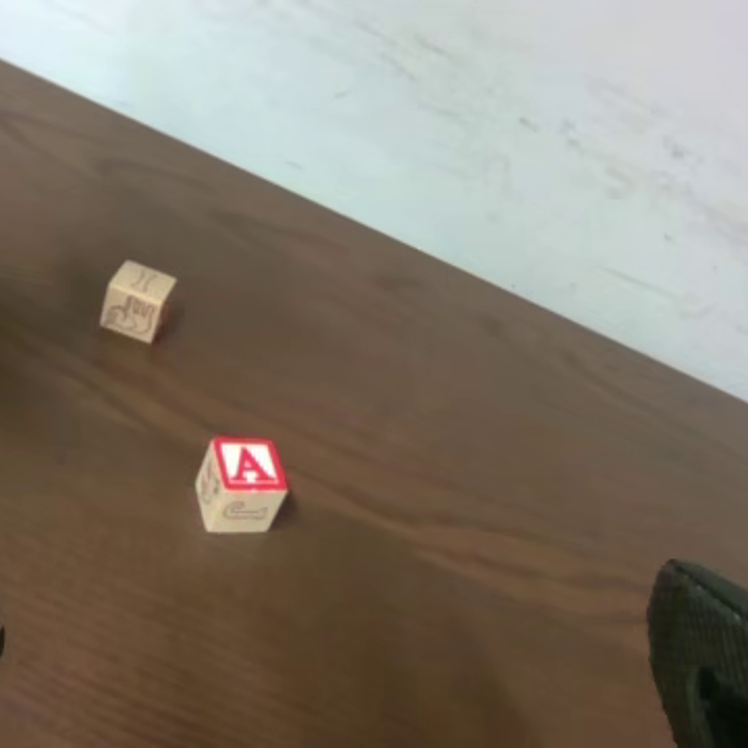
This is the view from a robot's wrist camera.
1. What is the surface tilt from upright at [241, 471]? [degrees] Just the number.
89
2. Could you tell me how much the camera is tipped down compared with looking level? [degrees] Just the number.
33
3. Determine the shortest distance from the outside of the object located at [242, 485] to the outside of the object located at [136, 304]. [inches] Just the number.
3.8
